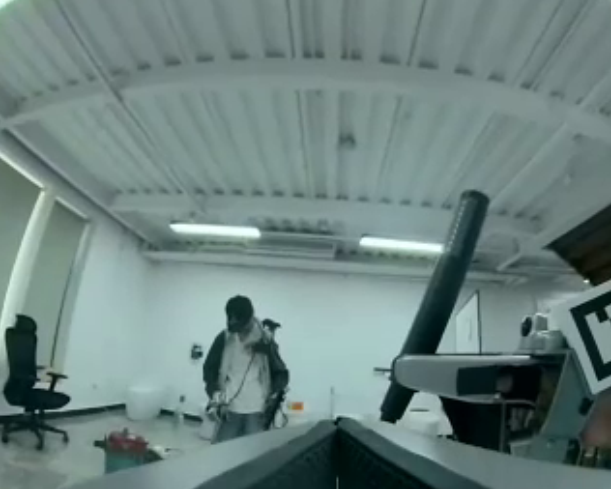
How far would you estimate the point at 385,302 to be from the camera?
4408 millimetres

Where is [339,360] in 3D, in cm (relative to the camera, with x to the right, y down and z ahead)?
(49.6, 173.5, 413.6)

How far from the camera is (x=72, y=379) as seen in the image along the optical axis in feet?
10.013

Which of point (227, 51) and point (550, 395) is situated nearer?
point (550, 395)

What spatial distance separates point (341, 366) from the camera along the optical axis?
4103 mm

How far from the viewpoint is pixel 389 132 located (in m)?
2.328

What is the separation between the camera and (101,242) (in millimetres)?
3789

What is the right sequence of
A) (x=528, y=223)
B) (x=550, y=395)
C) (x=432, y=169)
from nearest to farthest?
(x=550, y=395) → (x=432, y=169) → (x=528, y=223)

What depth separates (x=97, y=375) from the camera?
3481 mm

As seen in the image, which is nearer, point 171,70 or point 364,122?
point 171,70

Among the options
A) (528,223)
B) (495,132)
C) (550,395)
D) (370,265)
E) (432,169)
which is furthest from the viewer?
(370,265)

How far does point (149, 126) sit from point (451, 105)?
2.566m

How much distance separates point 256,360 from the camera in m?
1.940

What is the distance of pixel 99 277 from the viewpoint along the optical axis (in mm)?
3730

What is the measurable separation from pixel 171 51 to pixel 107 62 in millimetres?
560

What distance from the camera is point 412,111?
207.7cm

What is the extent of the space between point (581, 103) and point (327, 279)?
12.595 feet

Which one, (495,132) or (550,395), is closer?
(550,395)

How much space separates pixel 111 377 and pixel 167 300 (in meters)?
1.515

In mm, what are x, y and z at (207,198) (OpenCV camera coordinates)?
(-1199, -580, 3538)

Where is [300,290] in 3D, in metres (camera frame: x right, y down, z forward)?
(-0.079, 0.728, 4.555)

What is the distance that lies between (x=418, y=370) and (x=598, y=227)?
13.210ft

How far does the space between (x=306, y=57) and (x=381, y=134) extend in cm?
91.3
